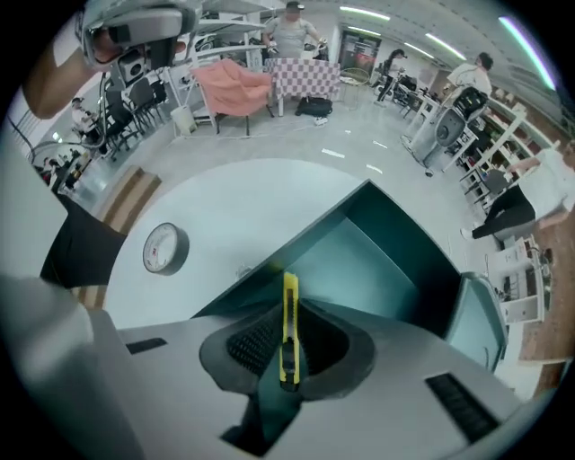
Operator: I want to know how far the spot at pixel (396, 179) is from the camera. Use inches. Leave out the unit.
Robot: 60.6
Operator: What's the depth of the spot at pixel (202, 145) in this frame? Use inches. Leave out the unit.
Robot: 70.5
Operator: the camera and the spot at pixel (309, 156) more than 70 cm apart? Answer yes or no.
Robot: Yes
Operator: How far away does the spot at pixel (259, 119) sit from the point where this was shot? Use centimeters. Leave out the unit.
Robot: 209.7
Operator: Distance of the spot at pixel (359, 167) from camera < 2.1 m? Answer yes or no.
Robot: Yes
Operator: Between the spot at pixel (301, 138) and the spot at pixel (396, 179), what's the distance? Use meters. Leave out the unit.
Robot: 1.492
